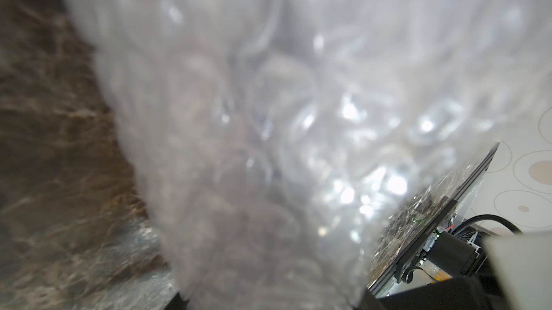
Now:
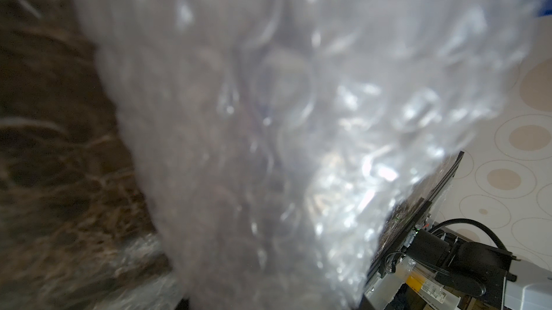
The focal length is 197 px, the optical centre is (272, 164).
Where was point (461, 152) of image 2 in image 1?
[497, 143]
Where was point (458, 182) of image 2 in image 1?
[493, 175]
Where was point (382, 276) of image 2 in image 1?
[398, 282]
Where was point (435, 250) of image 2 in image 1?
[460, 255]
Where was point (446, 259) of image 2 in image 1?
[472, 266]
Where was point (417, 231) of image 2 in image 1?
[438, 234]
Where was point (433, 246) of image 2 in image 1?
[458, 251]
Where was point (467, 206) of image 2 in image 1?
[503, 202]
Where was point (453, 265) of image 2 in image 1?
[480, 273]
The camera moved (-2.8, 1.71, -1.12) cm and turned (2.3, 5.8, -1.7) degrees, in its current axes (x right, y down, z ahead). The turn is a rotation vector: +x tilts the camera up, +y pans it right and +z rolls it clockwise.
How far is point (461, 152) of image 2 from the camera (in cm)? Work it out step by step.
In image 1: (497, 143)
Lens distortion: small
With the camera's turn undone = (497, 143) rotated by (-2.3, -5.8, 1.7) degrees = (456, 158)
Parallax in y = 158 - 152 = 6 px, too small to triangulate
Estimated depth: about 54.2 cm
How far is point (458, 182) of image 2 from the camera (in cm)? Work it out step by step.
In image 1: (493, 175)
Lens distortion: small
With the camera's turn undone = (493, 175) rotated by (-2.3, -5.8, 1.7) degrees = (453, 187)
Parallax in x = 453 - 458 = -5 px, too small to triangulate
Estimated depth: about 59.3 cm
